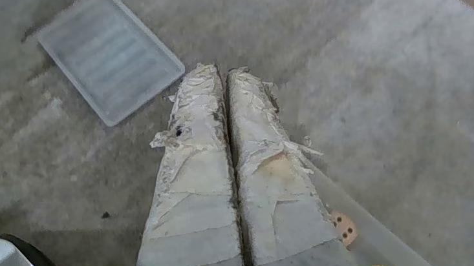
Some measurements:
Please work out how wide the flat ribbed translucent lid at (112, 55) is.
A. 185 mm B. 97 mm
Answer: A.
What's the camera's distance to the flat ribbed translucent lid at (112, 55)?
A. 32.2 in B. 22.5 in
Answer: A.
